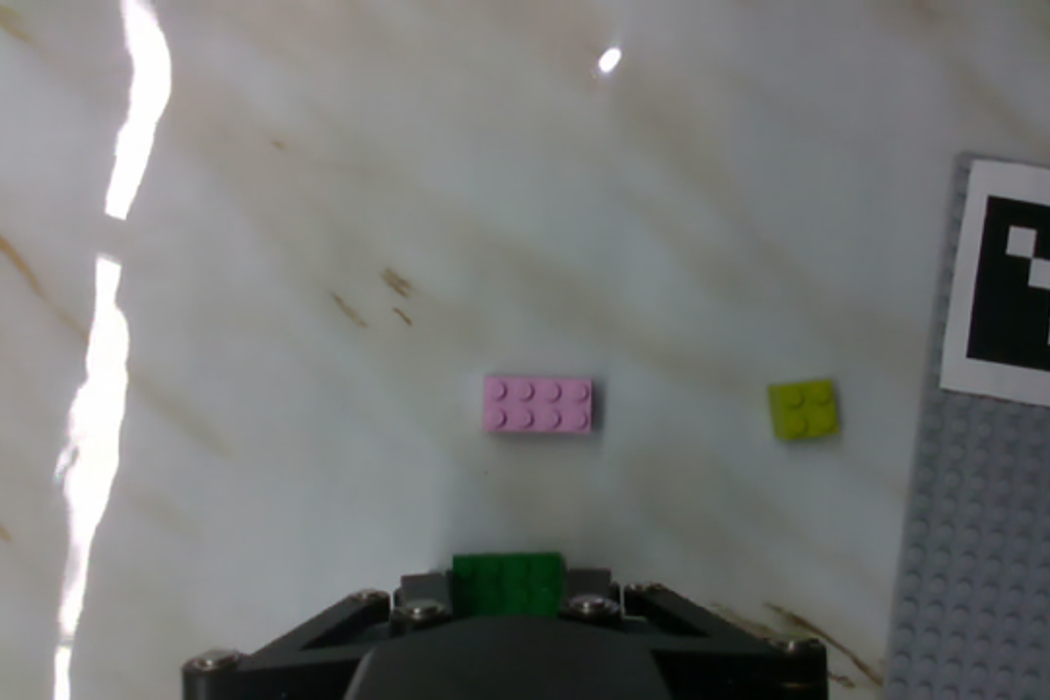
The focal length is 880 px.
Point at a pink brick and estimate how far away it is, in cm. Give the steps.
Location: (539, 405)
Edges: (484, 403), (593, 406)
Apparent size = sqrt((593 - 484)^2 + (406 - 403)^2) = 109 px
True size ≈ 3.2 cm
Distance = focal length * true size / apparent size = 880 * 3.2 / 109 = 25.8 cm
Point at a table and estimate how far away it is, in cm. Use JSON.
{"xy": [341, 214], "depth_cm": 26.6}
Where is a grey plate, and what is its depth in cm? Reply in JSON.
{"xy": [1019, 564], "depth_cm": 26.6}
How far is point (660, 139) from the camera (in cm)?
27.0
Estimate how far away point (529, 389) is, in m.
0.255
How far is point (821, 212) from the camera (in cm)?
27.1
